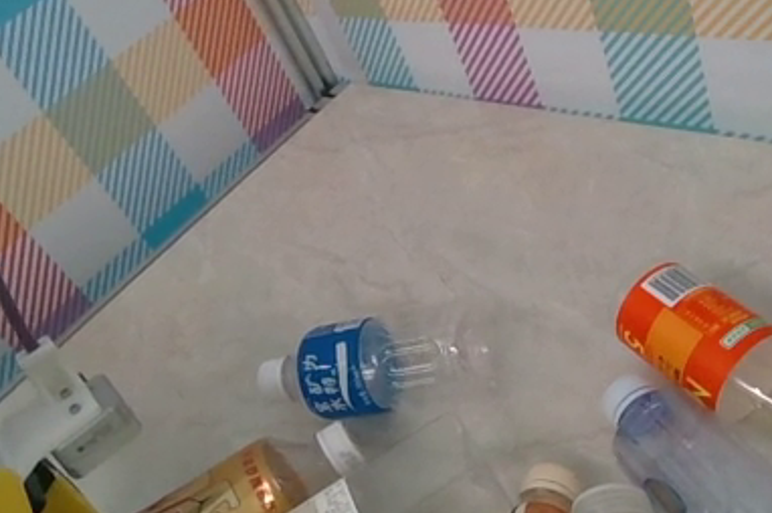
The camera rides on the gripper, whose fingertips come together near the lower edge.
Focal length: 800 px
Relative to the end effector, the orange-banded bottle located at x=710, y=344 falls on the right.
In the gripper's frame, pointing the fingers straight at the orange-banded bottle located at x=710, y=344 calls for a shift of 15.4 cm to the right and 17.6 cm down.
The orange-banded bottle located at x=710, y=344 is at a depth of 41.4 cm.
